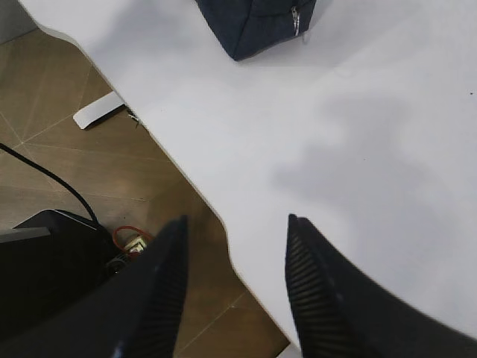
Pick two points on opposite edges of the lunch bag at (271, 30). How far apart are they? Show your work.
Physical span ~ 13.3 cm
Edge pixels: (212, 30), (307, 30)
Span in the image = 307 - 212 = 95 px
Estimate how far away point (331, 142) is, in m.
0.477
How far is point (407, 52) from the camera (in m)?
0.553
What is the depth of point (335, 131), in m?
0.483
